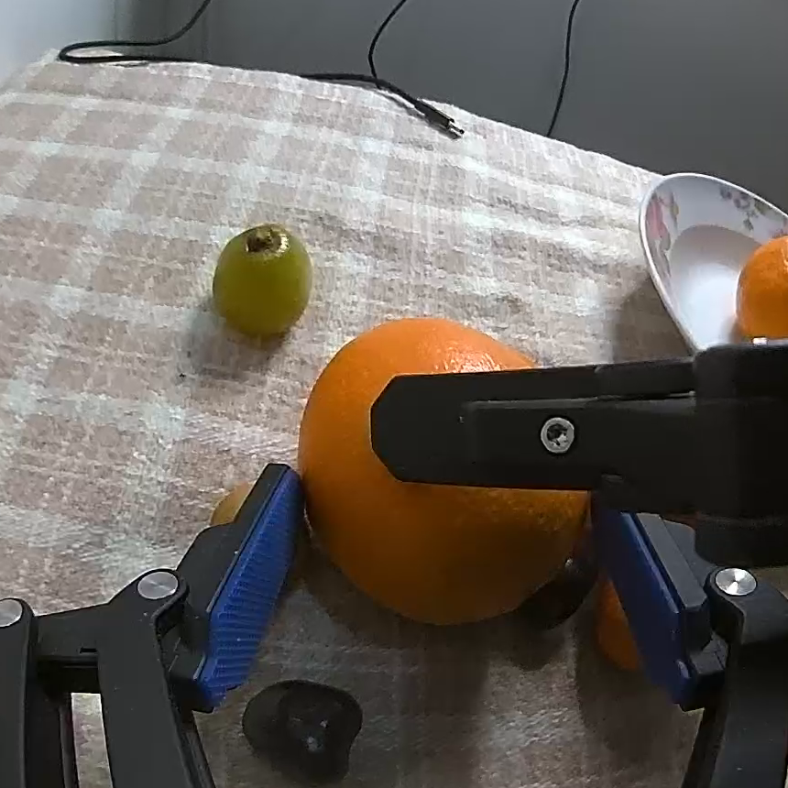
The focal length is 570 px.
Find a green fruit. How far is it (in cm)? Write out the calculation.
Location: (262, 293)
Endpoints: (246, 336), (280, 225)
Size in the image = sqrt((280 - 246)^2 + (336 - 225)^2) = 116 px
Real size: about 3.6 cm
Distance = focal length * real size / size in the image = 570 * 3.6 / 116 = 17.7 cm
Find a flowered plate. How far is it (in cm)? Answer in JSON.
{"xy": [691, 258], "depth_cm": 25.8}
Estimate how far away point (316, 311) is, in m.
0.188
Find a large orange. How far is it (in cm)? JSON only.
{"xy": [434, 515], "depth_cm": 10.0}
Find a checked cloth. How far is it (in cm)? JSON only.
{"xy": [4, 313], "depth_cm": 14.4}
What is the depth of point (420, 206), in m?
0.240
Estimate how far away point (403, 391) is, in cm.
9.9
